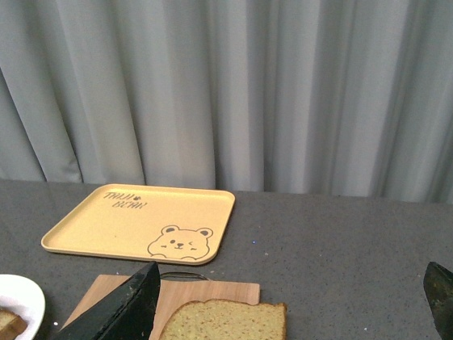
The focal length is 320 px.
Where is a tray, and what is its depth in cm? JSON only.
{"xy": [137, 222], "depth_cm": 61.4}
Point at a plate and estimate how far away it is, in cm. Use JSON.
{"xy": [16, 298], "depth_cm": 42.4}
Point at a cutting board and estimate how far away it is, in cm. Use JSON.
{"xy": [210, 289], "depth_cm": 45.4}
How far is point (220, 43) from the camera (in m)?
0.592
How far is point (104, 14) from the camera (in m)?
0.553
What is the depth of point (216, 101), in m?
0.655
